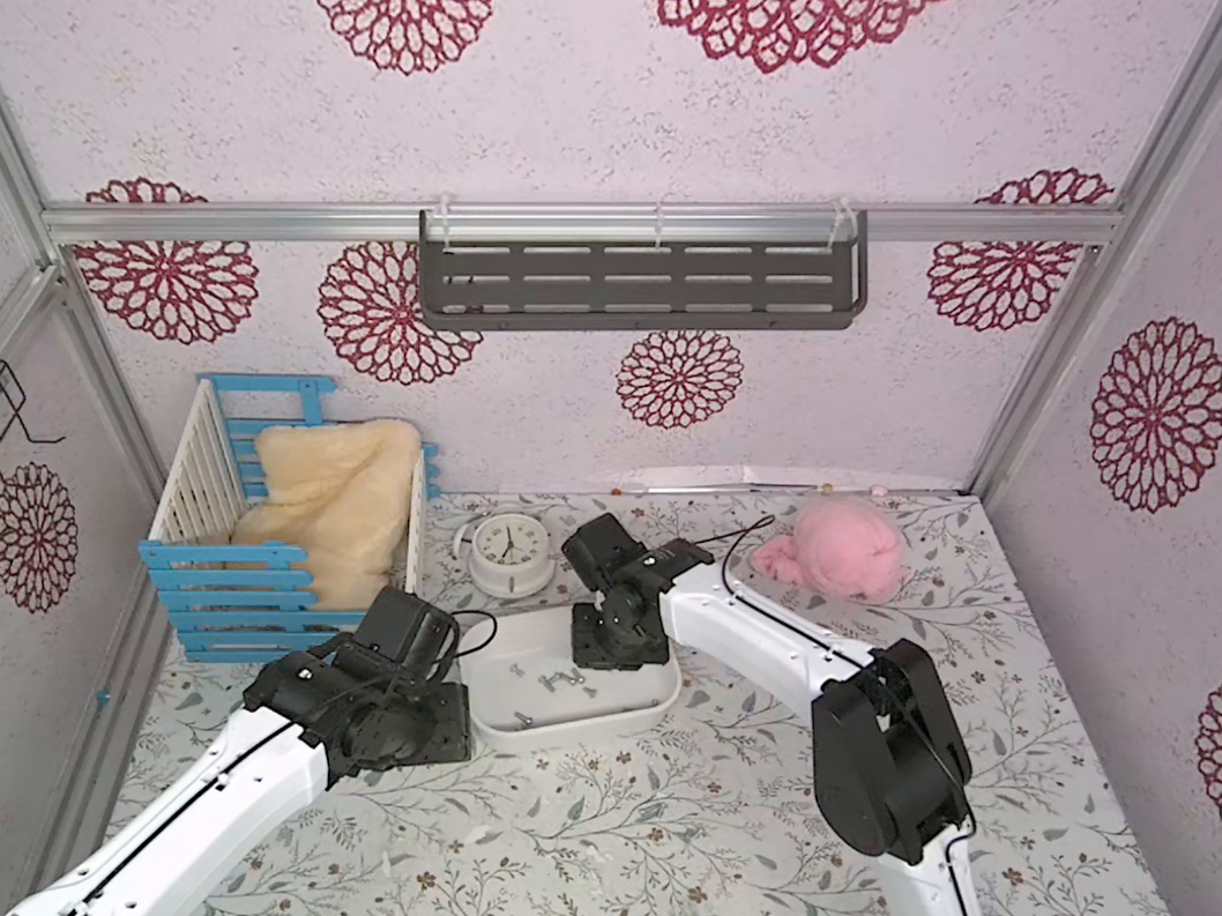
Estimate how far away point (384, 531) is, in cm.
107.4
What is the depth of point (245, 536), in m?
1.149
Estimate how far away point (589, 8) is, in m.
0.810
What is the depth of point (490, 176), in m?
0.930
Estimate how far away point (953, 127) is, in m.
0.893
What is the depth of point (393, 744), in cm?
64.8
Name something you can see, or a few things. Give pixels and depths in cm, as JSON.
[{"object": "cream fluffy cloth", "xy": [342, 492], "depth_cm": 111.1}, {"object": "blue white slatted crate", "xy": [232, 604], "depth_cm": 112.2}]
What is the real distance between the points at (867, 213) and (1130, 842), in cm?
72.5
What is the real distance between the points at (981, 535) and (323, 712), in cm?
101.3
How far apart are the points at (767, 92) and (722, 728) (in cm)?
67.9
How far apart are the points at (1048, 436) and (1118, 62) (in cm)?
44.3
